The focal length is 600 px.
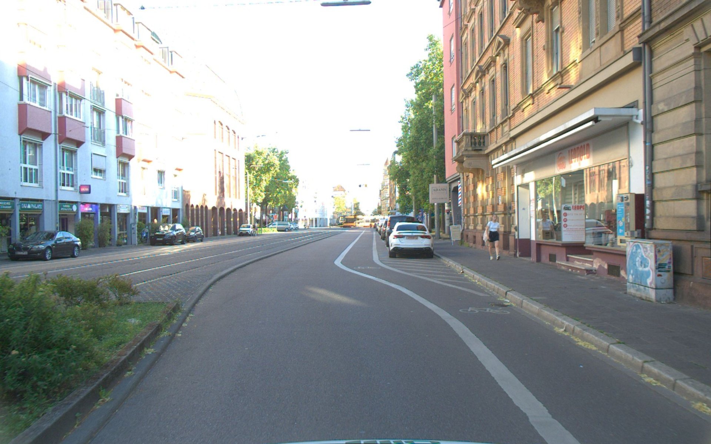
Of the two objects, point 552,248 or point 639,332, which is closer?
point 639,332

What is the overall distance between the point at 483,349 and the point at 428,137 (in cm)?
4552

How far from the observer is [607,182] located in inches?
666

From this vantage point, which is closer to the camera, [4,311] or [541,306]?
[4,311]

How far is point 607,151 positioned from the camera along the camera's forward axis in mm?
13749

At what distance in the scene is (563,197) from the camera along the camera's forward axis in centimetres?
1975

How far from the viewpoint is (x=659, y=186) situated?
37.4 ft

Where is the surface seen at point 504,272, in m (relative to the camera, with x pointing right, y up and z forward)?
(4.08, -1.46, 16.98)

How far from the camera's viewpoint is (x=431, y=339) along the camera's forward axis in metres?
8.13

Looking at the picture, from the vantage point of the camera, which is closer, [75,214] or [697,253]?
[697,253]

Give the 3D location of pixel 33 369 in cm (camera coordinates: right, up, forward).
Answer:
(-247, -108, 449)

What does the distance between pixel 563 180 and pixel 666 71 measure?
855cm

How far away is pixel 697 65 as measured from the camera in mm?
10033

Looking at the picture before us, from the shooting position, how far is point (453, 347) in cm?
749

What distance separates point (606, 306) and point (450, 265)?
11238mm

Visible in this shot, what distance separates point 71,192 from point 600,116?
117 ft

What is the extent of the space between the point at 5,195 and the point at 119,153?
14.4m

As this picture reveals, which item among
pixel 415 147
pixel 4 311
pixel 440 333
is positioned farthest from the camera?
pixel 415 147

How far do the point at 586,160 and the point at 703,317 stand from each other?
721cm

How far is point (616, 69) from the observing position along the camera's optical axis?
41.8 ft

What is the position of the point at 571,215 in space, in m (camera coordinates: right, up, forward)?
(6.01, 0.07, 17.06)

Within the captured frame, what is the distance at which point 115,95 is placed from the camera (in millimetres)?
45397

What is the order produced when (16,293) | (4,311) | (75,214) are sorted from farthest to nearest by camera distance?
(75,214) → (16,293) → (4,311)
